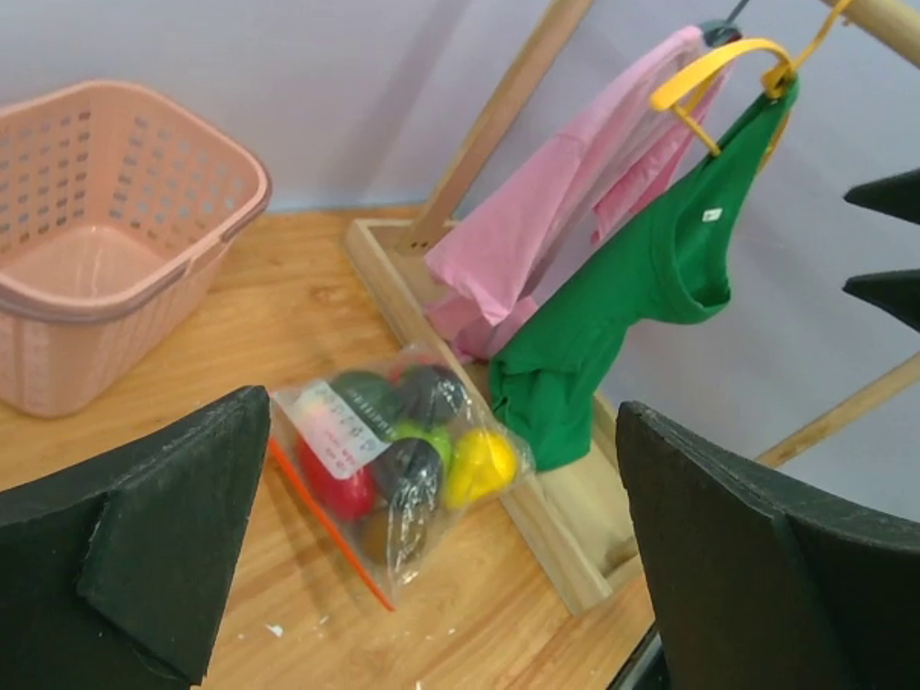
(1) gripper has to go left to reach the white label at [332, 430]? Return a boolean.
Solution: true
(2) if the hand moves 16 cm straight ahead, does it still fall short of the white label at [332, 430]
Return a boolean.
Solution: true
